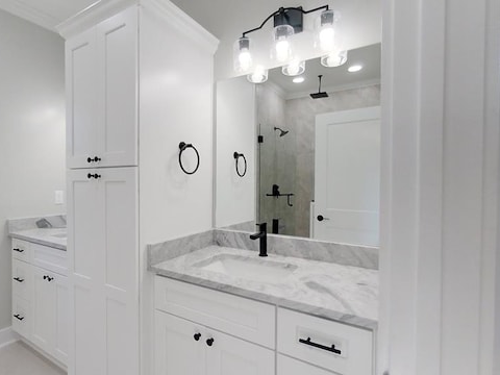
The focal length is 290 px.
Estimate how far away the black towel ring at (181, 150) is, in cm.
167.7
